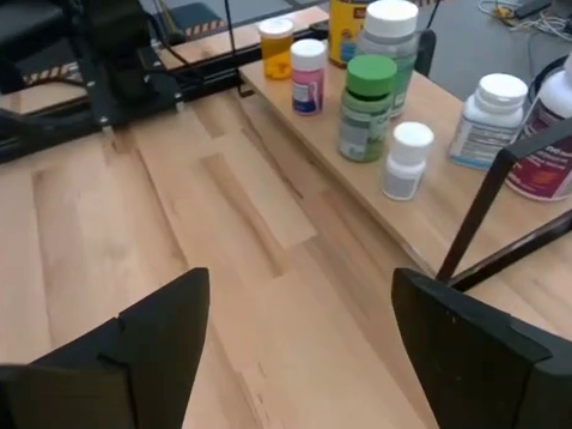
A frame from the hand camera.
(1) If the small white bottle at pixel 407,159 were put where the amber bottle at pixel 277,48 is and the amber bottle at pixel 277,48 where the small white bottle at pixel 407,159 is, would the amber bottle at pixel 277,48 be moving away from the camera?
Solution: no
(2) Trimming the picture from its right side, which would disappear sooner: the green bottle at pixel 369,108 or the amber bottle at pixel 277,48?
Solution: the green bottle
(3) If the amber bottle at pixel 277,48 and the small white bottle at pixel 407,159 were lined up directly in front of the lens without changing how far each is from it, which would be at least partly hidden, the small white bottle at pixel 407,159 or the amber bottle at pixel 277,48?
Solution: the amber bottle
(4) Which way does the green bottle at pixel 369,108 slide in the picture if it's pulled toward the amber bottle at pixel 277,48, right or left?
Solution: left
